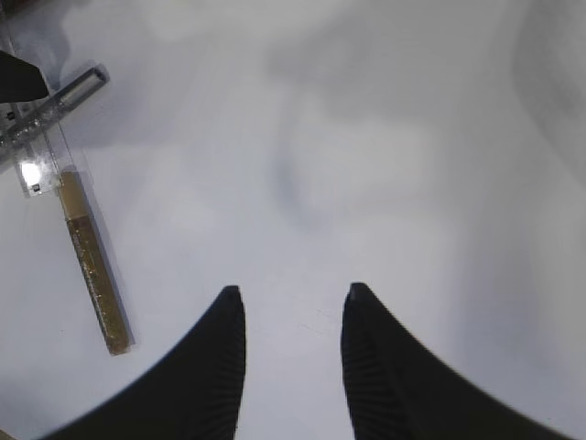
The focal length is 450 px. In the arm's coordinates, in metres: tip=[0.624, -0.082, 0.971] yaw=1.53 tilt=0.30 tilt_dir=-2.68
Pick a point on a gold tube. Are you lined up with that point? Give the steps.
Gold tube: at (80, 226)
Where the gripper would land: (325, 198)
Offset right in the picture ≈ -0.165 m
Offset up in the picture ≈ -0.022 m
Picture right, in the arm's axes = (cos(yaw), sin(yaw)) = (cos(1.53), sin(1.53)) = (0.041, 0.999)
Picture up, in the arm's axes = (-sin(yaw), cos(yaw)) = (-0.999, 0.041)
Move = offset right · picture right + offset up · picture up = -0.165 · (0.041, 0.999) + (-0.022) · (-0.999, 0.041) = (0.015, -0.166) m
New position = tip + move = (0.624, -0.082) + (0.015, -0.166) = (0.639, -0.248) m
Distance to move = √(0.015² + (-0.166)²) = 0.167 m
Lined up (within 0.02 m)? 0.167 ≥ 0.02, so no
